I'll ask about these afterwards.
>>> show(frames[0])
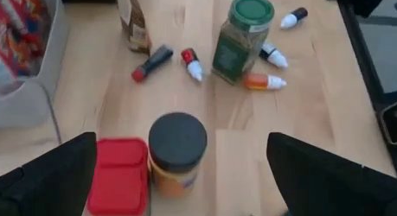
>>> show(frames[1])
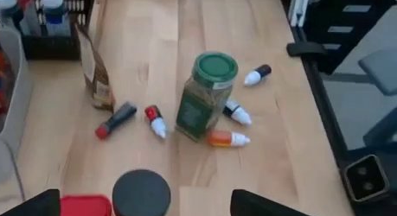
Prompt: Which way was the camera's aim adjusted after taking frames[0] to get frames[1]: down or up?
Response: Up

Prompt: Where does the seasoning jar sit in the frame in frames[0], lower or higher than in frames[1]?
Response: Higher

